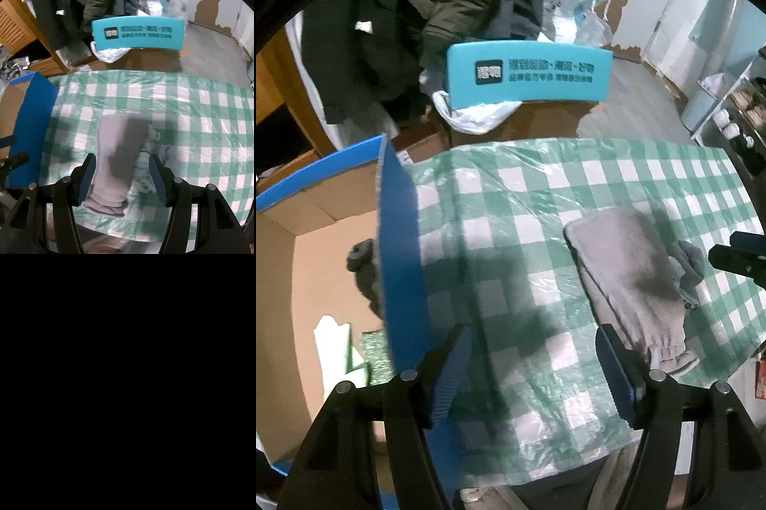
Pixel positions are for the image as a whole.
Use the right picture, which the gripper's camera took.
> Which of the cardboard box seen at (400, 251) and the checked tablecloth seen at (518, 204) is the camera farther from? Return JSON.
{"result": "checked tablecloth"}
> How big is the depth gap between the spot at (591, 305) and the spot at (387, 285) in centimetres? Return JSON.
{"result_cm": 11.3}
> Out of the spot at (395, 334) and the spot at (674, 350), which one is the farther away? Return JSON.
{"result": "spot at (674, 350)"}
